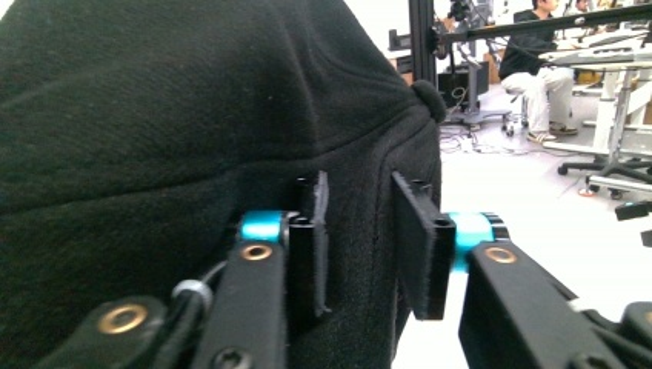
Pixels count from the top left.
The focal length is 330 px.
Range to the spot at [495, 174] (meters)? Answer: 2.42
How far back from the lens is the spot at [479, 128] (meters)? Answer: 3.51
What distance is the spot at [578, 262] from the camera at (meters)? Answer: 1.48
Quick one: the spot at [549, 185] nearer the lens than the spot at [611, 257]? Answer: no
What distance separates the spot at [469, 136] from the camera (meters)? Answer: 3.33
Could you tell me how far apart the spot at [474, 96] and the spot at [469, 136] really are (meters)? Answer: 0.80
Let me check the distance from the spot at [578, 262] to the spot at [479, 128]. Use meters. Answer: 2.30
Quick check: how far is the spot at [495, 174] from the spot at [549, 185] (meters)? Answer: 0.36
